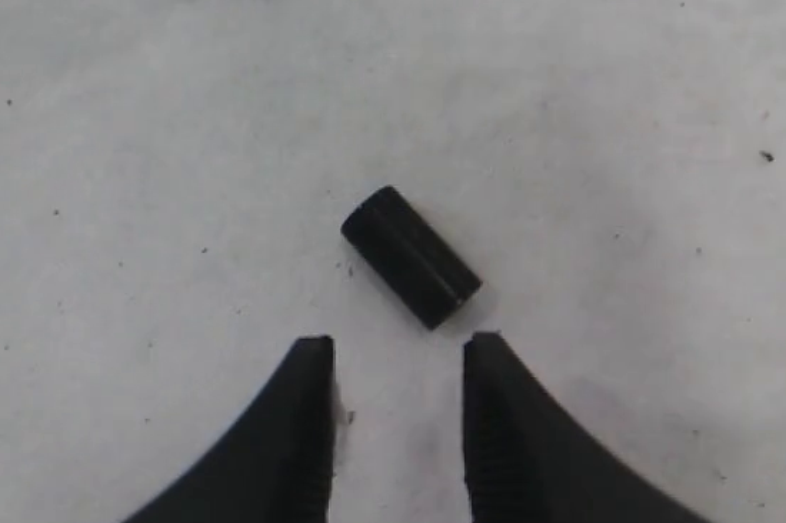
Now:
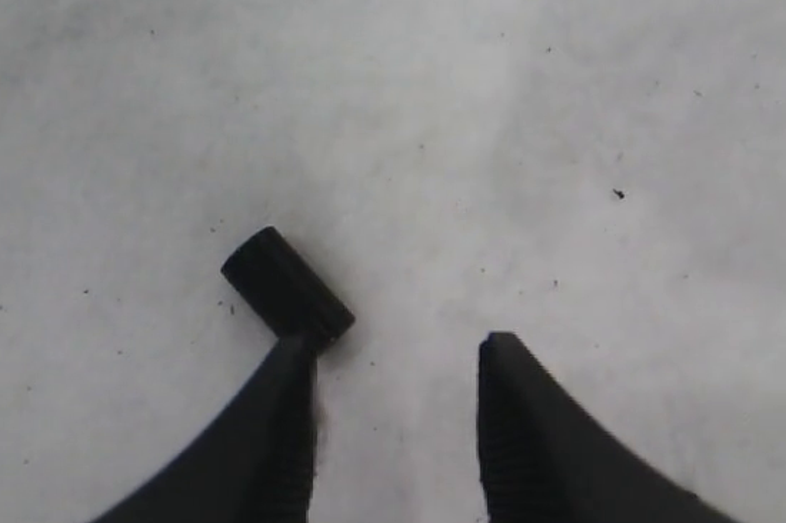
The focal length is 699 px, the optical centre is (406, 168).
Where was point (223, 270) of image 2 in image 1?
[343, 230]
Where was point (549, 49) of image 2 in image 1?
[682, 3]
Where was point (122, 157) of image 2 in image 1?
[238, 118]
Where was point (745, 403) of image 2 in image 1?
out of view
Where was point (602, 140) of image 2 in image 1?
[745, 98]
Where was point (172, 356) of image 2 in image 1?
[289, 320]
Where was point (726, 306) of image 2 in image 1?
out of view
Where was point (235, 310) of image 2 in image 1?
[353, 273]
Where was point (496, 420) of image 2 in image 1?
on the gripper
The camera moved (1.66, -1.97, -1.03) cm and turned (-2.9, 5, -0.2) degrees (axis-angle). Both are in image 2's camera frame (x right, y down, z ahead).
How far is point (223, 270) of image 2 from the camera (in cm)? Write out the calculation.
In image 1: (343, 230)
Lens distortion: small
With the camera's turn undone = (343, 230) rotated by (2.9, -5, 0.2) degrees = (281, 195)
Disparity in y = 195 - 270 = -75 px
Pixels from centre = 195 - 168 = 27 px
Depth = (focal length · move down - pixels from centre · move ahead) / disparity = (699 · (-1.97) - 27 · (-1.03)) / (-75) = (-1377.03 - (-27.81)) / (-75) = -1349.22 / (-75) = 18.0 cm
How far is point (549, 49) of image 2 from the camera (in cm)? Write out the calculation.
In image 1: (682, 3)
Lens distortion: small
With the camera's turn undone = (682, 3) rotated by (2.9, -5, 0.2) degrees = (617, -28)
Disparity in y = -28 - 49 = -77 px
Pixels from centre = -28 - 168 = -196 px
Depth = (focal length · move down - pixels from centre · move ahead) / disparity = (699 · (-1.97) - (-196) · (-1.03)) / (-77) = (-1377.03 - 201.88) / (-77) = -1578.91 / (-77) = 20.5 cm
